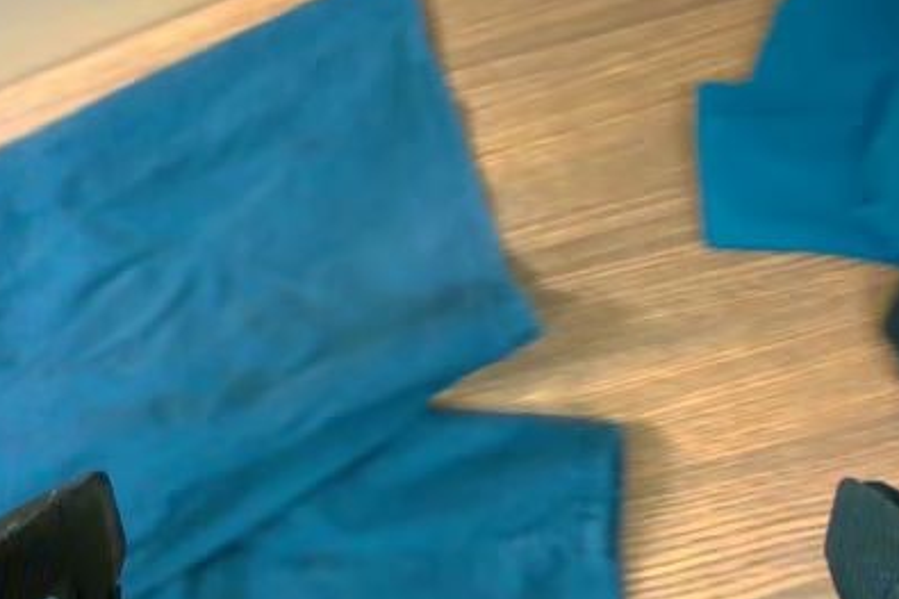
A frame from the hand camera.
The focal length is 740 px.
[INFO] gripper tip distance to the blue fabric at (x=176, y=301): 13 in
